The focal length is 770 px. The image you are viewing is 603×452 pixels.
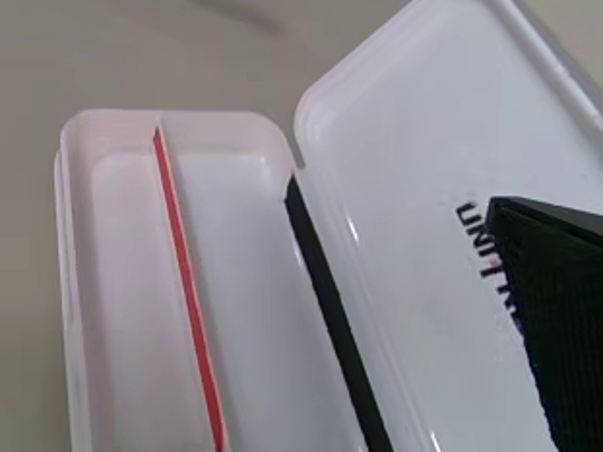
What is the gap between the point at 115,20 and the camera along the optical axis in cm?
36.1

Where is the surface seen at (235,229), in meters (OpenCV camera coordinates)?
(-0.026, 0.001, 0.292)

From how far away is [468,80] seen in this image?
0.265 metres

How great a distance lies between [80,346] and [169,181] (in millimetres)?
81

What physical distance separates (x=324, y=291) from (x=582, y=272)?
0.190m

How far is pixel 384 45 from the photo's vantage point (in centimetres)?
29.6

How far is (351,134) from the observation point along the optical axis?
299 mm

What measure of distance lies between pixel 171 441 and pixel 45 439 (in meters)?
0.037

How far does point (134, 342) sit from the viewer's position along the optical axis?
24.9cm

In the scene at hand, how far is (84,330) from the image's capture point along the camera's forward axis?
0.246 m

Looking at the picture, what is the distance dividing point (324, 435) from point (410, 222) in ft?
0.253

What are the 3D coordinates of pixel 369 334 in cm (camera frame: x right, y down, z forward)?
(2.1, 3.5, 26.1)

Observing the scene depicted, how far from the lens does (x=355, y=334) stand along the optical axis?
0.262 metres

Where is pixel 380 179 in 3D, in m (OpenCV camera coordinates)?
(0.028, -0.017, 0.284)

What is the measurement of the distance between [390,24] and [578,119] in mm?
92

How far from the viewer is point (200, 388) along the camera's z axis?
0.242 metres

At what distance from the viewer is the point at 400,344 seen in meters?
0.261

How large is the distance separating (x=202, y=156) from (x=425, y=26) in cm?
10.1
